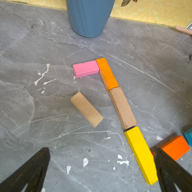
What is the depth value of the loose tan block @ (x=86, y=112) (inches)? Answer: 8.5 in
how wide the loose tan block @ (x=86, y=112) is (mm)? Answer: 27 mm
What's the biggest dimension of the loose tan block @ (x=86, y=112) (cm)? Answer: 7.4 cm
